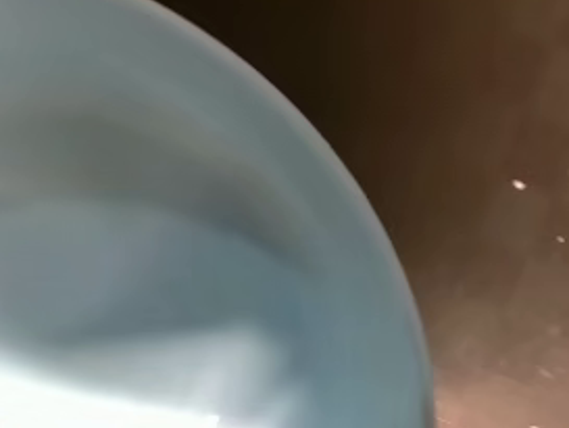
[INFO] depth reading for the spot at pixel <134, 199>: 0.117 m.
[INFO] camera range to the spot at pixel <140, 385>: 0.123 m.
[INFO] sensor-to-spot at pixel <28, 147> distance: 0.114 m.
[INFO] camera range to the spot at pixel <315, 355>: 0.116 m.
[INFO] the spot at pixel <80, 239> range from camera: 0.119 m.
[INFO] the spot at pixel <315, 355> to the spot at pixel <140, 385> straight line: 0.032 m.
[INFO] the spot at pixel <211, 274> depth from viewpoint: 0.119 m.
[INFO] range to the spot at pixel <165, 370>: 0.122 m.
